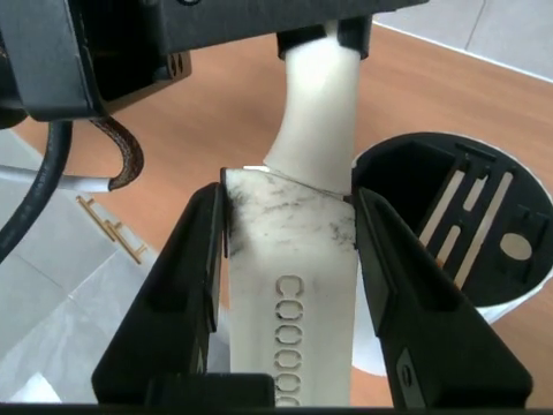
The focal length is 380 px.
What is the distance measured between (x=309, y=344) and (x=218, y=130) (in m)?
0.54

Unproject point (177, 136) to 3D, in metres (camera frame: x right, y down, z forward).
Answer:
(-0.169, -0.121, 0.632)

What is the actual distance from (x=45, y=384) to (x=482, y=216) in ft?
4.36

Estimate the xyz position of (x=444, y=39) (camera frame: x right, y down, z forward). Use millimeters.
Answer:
(285, -286, 644)

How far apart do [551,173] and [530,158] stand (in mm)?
33

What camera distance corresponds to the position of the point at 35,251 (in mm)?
1006

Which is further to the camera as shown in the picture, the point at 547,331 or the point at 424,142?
the point at 547,331

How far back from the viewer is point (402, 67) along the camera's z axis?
2.184 ft

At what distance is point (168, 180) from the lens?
0.57m

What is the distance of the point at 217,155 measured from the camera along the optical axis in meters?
0.60

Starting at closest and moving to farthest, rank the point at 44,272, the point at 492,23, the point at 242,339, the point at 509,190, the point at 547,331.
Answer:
the point at 242,339, the point at 509,190, the point at 547,331, the point at 492,23, the point at 44,272

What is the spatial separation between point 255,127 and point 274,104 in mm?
67

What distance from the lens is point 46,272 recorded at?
1.07 m

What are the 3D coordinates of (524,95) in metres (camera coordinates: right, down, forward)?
(0.387, -0.176, 0.593)

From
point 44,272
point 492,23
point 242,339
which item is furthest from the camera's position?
point 44,272

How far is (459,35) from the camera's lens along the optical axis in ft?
2.04

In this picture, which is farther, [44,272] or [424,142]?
[44,272]

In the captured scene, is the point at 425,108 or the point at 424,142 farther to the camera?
the point at 425,108

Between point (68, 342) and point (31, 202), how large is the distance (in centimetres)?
133.1

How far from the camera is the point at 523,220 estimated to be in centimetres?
25.3

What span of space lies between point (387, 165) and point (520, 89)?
45.7 cm

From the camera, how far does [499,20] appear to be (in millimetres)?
572

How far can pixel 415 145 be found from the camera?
0.28 m
